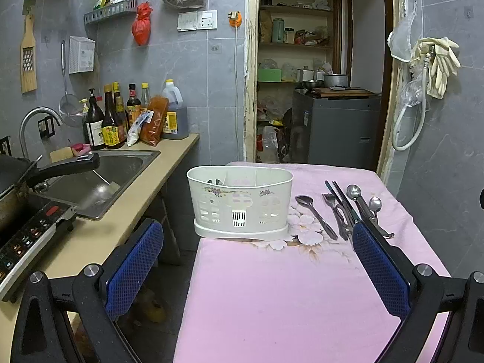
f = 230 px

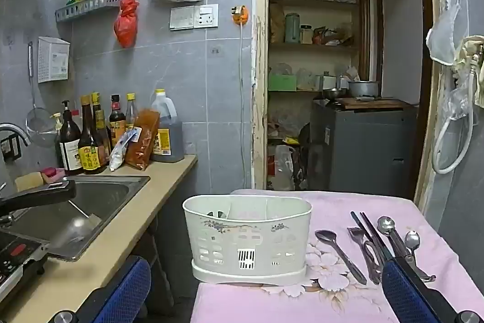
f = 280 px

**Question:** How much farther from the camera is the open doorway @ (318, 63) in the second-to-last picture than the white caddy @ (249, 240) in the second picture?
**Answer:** 169.3 centimetres

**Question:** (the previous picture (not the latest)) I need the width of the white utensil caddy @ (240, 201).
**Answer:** around 17.5 centimetres

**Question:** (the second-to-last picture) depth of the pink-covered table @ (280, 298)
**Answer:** around 29.7 centimetres

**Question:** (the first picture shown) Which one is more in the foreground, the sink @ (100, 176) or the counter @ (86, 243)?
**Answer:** the counter

